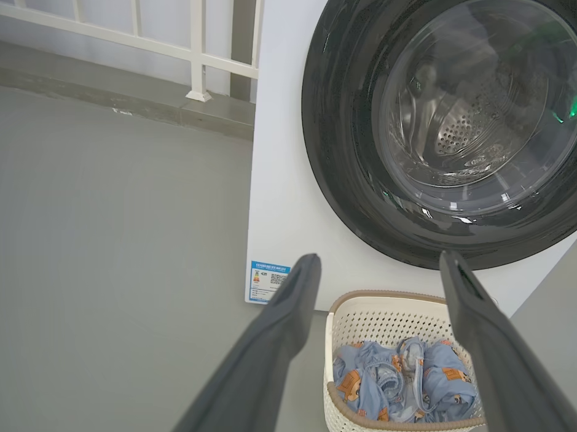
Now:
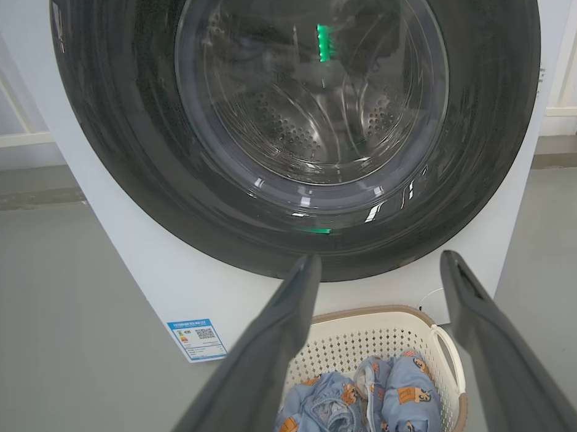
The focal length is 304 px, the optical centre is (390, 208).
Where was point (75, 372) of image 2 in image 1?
[121, 283]
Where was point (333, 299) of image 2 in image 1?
[391, 279]
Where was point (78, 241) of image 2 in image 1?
[111, 150]
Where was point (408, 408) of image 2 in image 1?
[457, 384]
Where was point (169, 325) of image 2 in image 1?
[252, 263]
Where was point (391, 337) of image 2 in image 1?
[431, 325]
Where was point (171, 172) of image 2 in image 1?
[348, 142]
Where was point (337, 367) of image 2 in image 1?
[378, 338]
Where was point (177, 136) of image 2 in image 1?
[365, 115]
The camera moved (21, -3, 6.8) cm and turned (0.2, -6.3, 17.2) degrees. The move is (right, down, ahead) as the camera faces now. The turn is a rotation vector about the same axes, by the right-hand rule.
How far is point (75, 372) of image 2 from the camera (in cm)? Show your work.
In image 1: (121, 283)
Lens distortion: too large to triangulate
Depth by eye ≈ 52.4 cm
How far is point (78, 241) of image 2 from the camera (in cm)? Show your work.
In image 1: (111, 150)
Lens distortion: too large to triangulate
Depth by eye ≈ 88.1 cm
